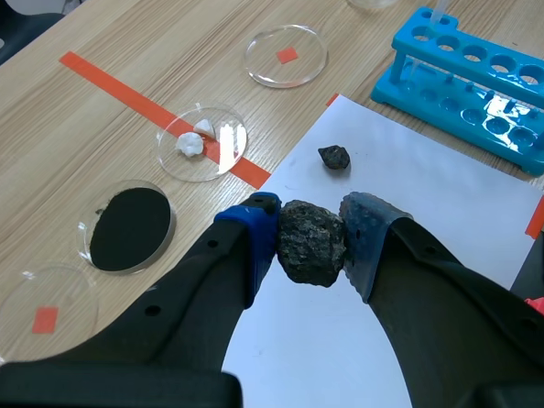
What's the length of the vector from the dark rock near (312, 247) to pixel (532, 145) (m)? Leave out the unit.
0.282

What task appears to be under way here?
Picking up and sorting rock samples, it seems.

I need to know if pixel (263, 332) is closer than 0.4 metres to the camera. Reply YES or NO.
YES

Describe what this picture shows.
A black gripper with blue-tipped fingers holds a dark, rough rock above a sheet of white paper on a wooden table, with another dark rock, several clear round dishes and a blue test tube rack nearby.

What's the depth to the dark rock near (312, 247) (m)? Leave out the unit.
0.128

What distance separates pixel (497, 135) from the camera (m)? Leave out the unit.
0.314

